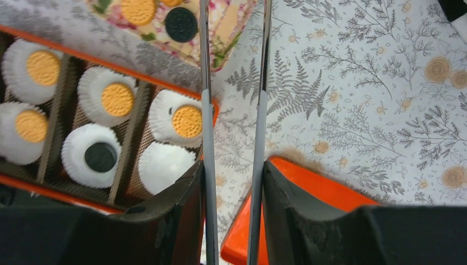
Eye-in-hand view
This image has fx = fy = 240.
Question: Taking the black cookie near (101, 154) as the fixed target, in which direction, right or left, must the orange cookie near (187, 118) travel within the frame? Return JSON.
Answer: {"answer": "left"}

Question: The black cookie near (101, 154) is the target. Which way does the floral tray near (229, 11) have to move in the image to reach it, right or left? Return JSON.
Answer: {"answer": "left"}

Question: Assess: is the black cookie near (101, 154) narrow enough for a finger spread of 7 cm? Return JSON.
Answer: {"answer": true}

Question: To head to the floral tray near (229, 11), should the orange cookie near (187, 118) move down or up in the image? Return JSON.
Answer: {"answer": "up"}

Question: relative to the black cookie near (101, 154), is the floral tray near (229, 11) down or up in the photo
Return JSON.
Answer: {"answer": "up"}

